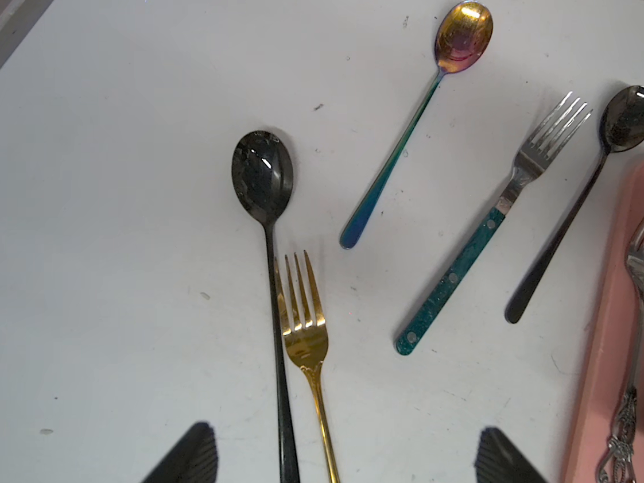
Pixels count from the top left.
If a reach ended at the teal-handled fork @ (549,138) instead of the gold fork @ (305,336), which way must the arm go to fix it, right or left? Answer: left
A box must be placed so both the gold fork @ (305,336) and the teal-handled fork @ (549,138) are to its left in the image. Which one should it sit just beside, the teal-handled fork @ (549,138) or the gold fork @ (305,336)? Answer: the teal-handled fork
